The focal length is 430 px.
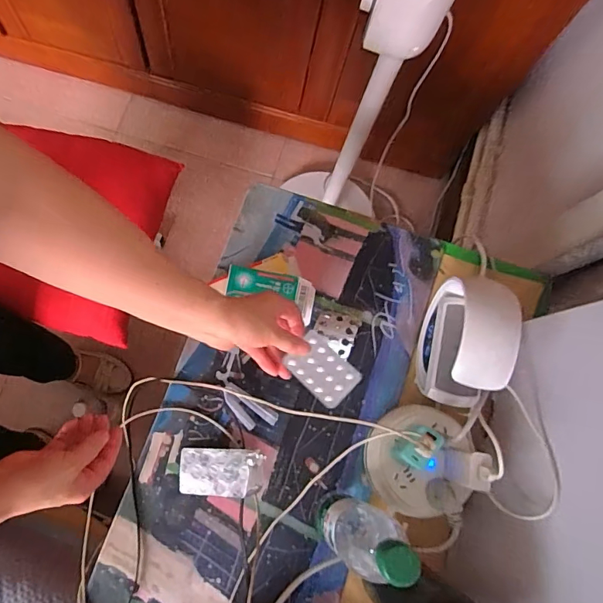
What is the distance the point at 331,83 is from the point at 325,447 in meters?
0.960

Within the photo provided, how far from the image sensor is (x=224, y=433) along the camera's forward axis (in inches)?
22.16

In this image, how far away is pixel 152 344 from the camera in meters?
1.120

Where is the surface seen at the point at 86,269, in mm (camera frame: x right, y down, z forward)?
(-182, -27, 339)

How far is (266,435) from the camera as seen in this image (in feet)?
1.876

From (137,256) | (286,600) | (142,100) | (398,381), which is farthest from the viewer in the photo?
(142,100)

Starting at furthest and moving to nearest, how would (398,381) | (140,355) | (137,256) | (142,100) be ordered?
1. (142,100)
2. (140,355)
3. (398,381)
4. (137,256)

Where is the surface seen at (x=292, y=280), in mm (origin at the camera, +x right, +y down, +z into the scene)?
(-17, -26, 583)

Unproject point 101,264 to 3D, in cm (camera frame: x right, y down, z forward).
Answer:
(-16.8, -3.0, 33.9)

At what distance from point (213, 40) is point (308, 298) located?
928 mm

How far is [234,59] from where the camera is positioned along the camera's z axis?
1189 millimetres

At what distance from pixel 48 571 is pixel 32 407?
0.622 meters

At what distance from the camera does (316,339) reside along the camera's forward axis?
1.723 feet

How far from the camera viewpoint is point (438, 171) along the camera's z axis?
1381 millimetres

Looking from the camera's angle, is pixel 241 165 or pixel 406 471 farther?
pixel 241 165

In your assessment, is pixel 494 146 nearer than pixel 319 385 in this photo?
No

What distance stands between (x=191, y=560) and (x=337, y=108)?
112.7 cm

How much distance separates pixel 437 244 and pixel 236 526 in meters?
0.484

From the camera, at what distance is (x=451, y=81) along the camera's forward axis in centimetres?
122.9

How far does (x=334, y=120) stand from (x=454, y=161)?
369mm

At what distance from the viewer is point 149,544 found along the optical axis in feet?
1.669

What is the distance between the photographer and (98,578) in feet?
1.616

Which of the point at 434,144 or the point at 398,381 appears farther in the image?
the point at 434,144
